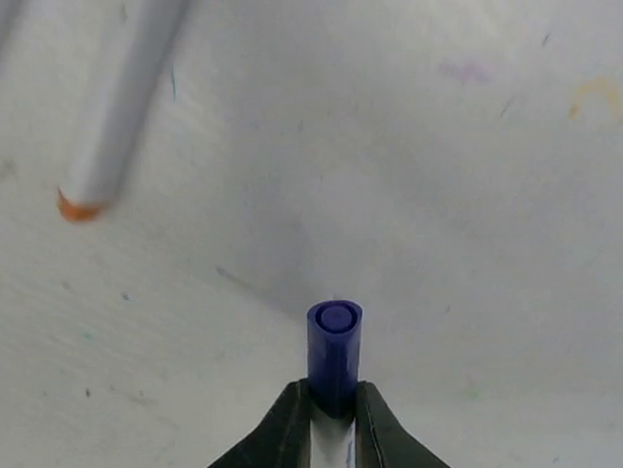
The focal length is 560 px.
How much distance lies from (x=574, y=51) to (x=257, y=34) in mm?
78

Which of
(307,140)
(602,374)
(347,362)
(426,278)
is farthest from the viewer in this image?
(602,374)

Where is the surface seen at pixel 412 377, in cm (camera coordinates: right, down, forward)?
(3.5, 4.9, 18.8)

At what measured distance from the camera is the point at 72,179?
14.9 centimetres

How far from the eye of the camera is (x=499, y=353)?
0.184 m

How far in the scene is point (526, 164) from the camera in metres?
0.151

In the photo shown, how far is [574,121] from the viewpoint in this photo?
14.6 centimetres

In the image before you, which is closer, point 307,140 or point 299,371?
point 307,140

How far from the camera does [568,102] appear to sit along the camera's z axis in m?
0.143

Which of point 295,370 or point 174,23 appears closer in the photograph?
point 174,23

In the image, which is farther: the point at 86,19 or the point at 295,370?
the point at 295,370

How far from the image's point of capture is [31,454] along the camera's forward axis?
0.199 m

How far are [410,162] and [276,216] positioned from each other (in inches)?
1.55

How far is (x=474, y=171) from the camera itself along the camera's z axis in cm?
15.2

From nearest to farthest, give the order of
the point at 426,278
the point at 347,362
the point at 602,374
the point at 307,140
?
the point at 347,362, the point at 307,140, the point at 426,278, the point at 602,374

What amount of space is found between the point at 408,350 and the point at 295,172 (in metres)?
0.073

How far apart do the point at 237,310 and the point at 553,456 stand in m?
0.143

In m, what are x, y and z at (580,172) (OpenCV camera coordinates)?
(0.075, -0.017, 0.153)

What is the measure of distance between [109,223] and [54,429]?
88 mm

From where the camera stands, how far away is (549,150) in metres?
0.149

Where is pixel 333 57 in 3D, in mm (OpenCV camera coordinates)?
(5, -42, 136)

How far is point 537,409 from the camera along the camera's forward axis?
199mm
